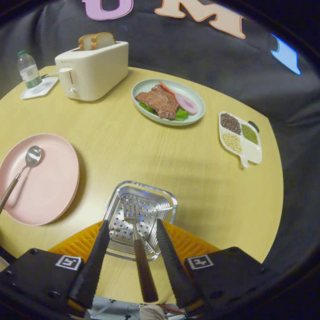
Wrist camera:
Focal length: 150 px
Need depth of the smooth yellow desk located at (125,147) from the camera. Reply in plain English. Along the camera's viewing axis, the smooth yellow desk located at (125,147) is 29.5 centimeters out.
How far apart are the spoon located at (20,173) and the smooth yellow desk located at (125,147) in real space, point to point? Reply in plain English. distance from the spoon located at (20,173) to the smooth yellow desk located at (125,147) is roughly 23.5 centimeters
Which one is more in the foreground, the white divided dish located at (240,137) or the round matte pink plate located at (38,178)? Reply in plain English. For the white divided dish located at (240,137) versus the round matte pink plate located at (38,178), closer to the camera is the round matte pink plate.
The cream toaster located at (91,71) is it farther from camera than the spoon located at (20,173)? yep
Which is at a greater distance from the camera, the spot at (245,143) or the spot at (217,229)? Reply in plain English. Of the spot at (245,143) and the spot at (217,229), the one farther from the camera is the spot at (245,143).
